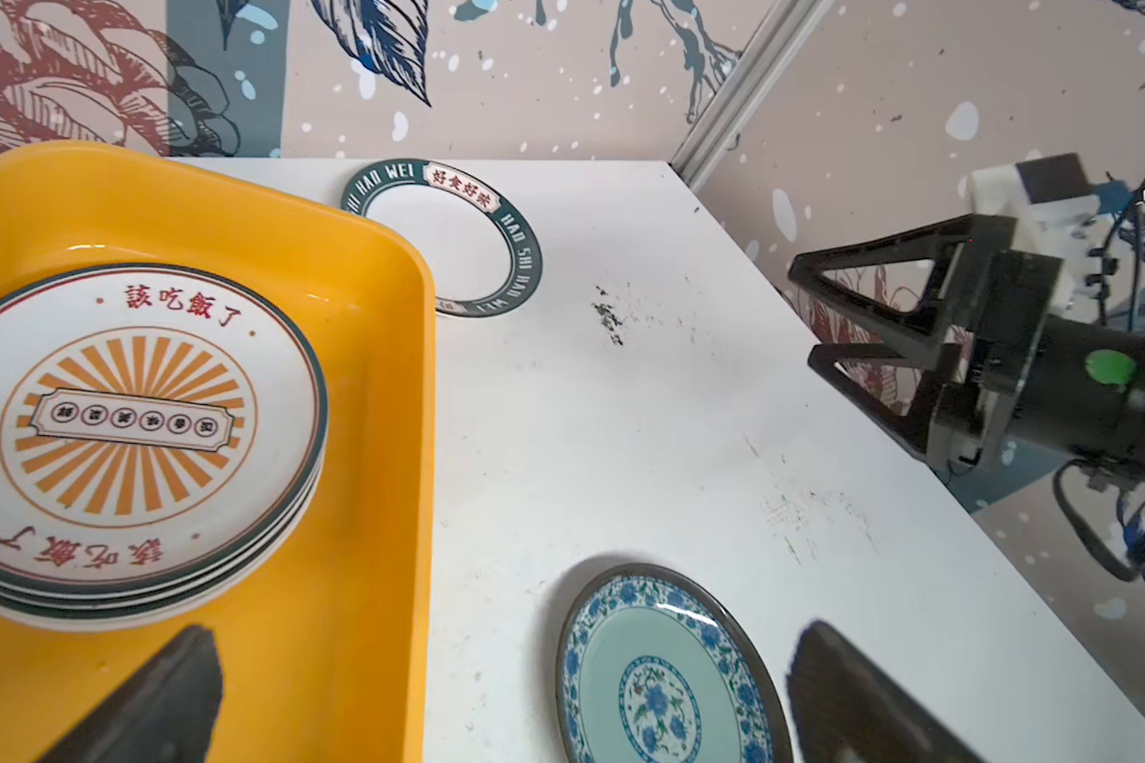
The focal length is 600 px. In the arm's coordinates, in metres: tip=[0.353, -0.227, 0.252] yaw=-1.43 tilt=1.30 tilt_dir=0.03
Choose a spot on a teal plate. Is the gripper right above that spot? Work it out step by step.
Teal plate: pixel (679, 752)
Where the gripper would land: below the image
Error right in the image ≈ 0.205 m
Error up in the image ≈ 0.049 m
Image right, in the arm's axes = (cos(yaw), sin(yaw)) = (cos(-1.43), sin(-1.43)) = (0.140, -0.990)
Image up, in the arm's axes = (-sin(yaw), cos(yaw)) = (0.990, 0.140)
Move = error right · image right + error up · image up = 0.205 · (0.140, -0.990) + 0.049 · (0.990, 0.140) = (0.077, -0.196) m
New position = tip + move = (0.353, -0.227) + (0.077, -0.196) = (0.430, -0.423) m
Length of the move = √(0.077² + (-0.196)²) = 0.211 m
Lined up (within 0.02 m)? 0.211 ≥ 0.02, so no
